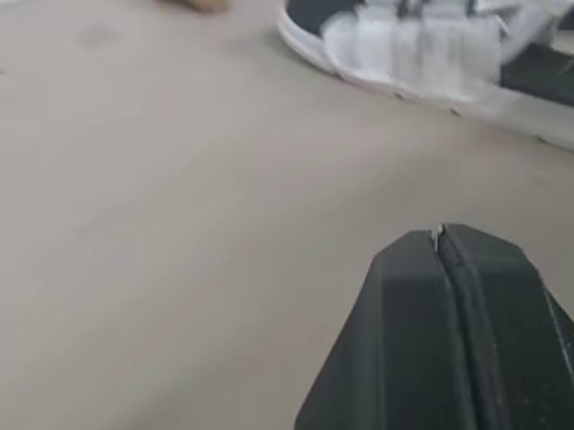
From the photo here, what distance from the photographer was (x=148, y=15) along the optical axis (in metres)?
0.528

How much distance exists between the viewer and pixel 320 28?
1.419ft

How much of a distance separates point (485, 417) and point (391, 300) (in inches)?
0.61

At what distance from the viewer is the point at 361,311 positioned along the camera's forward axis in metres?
0.073

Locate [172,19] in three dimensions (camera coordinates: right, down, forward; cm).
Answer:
(-7.8, -13.6, 52.4)

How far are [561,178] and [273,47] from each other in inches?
8.77

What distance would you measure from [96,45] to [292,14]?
125mm

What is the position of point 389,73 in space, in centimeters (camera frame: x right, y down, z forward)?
(5.8, -7.9, 40.4)

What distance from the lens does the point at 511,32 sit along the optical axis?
38.8 cm

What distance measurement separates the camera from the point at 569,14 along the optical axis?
372 millimetres

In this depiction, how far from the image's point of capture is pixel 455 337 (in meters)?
0.066

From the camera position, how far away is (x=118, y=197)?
30.8cm

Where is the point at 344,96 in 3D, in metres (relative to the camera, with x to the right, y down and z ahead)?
(0.034, -0.069, 0.422)

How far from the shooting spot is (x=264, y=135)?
0.371 metres

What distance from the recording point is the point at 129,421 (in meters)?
0.204

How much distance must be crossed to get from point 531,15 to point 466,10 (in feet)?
0.150
